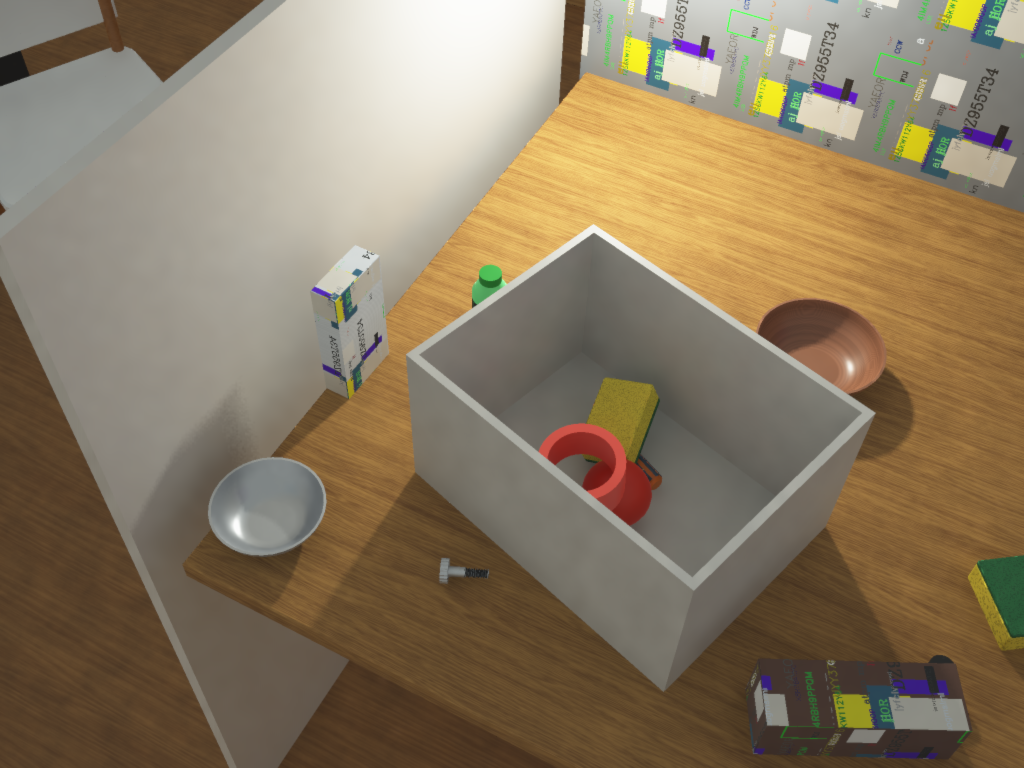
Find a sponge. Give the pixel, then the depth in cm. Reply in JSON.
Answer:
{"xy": [624, 414], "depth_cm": 135.3}

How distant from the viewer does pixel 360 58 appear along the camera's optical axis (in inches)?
52.43

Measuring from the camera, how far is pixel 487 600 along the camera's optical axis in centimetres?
126.5

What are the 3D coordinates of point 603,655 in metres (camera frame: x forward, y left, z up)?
(1.225, -0.100, -0.298)

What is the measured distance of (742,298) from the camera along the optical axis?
157.7cm

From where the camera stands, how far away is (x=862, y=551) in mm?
1317

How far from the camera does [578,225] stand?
65.61 inches

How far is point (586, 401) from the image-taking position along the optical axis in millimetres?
1449

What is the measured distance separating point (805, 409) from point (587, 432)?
241 mm

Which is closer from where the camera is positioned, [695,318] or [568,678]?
[568,678]

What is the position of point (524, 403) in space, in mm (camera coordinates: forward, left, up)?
(1444, -16, -25)

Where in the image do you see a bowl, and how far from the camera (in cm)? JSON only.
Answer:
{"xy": [267, 506], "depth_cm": 133.4}

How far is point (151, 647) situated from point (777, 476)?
1.342 metres

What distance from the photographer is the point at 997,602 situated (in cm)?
123.6

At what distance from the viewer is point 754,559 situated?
3.764ft

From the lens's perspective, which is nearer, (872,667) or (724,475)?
(872,667)

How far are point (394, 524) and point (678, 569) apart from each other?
409 millimetres

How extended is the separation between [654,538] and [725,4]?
2.837 feet

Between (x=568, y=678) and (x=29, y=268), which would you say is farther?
(x=568, y=678)
